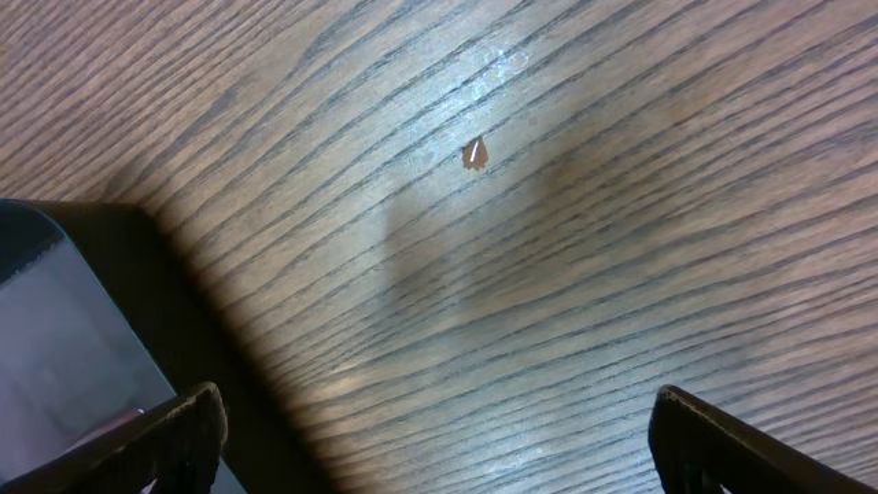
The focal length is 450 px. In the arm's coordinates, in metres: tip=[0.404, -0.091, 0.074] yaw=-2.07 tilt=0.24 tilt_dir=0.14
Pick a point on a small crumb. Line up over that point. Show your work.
Small crumb: at (473, 154)
Going straight down, the gripper lands at: (465, 290)
Gap right in the picture ≈ 0.002 m
Gap up in the picture ≈ 0.050 m
Picture right, in the arm's axes = (cos(yaw), sin(yaw)) = (cos(-2.07), sin(-2.07)) = (-0.479, -0.878)
Picture up, in the arm's axes = (-sin(yaw), cos(yaw)) = (0.878, -0.479)
Move = gap right × picture right + gap up × picture up = 0.002 × (-0.479, -0.878) + 0.050 × (0.878, -0.479) = (0.043, -0.026) m
Target = tip + move = (0.404, -0.091) + (0.043, -0.026) = (0.447, -0.117) m
Length of the move = √(0.043² + (-0.026)²) = 0.050 m
Already lined up (within 0.02 m)? 0.050 ≥ 0.02, so no
